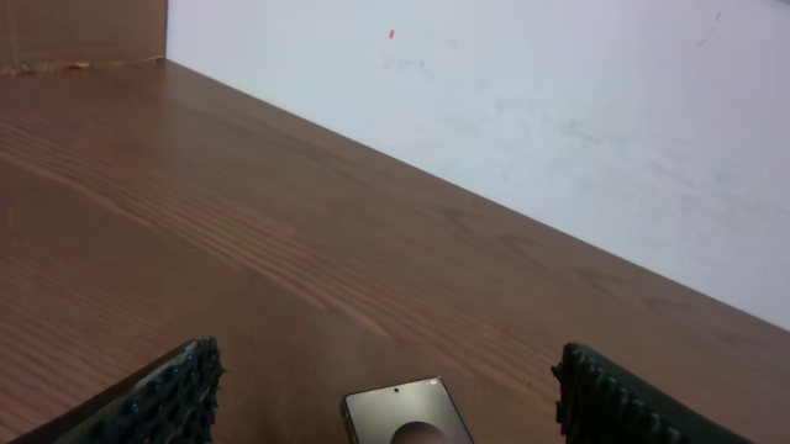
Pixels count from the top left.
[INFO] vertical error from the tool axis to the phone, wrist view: 15.2 centimeters down
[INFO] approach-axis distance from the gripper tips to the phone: 10.6 centimeters
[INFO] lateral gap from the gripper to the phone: 0.5 centimeters right
